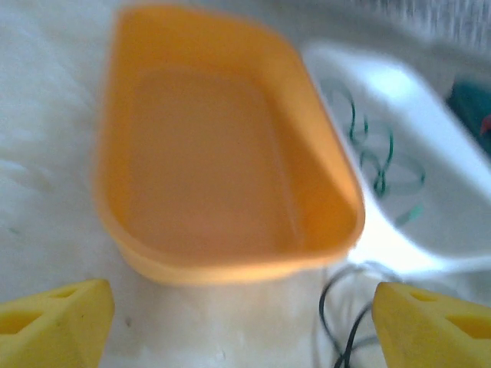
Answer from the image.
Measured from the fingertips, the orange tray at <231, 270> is 0.053 meters away.
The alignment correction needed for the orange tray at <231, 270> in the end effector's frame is 0.006 meters left and 0.029 meters down.
